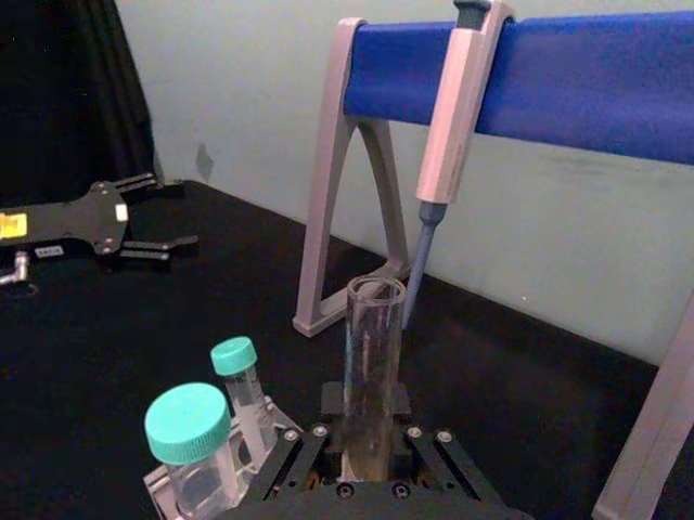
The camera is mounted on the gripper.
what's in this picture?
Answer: a gripper holds a clear open tube over a black table, with two teal-capped tubes in a rack, a pipette hanging on a stand with a blue bar, and another robot gripper off to the left.
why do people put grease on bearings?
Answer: it cuts down friction and wear so the parts turn smoothly.
Distance from camera to the open tube at <373, 347>: does it exceed 55 mm? (yes/no)
Answer: Yes.
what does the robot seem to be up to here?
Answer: handling a clear tube in a lab-style setup
How far does the camera sit from the spot at <572, 271>? No need to be exact.
Answer: 395 mm.
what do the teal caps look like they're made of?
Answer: plastic
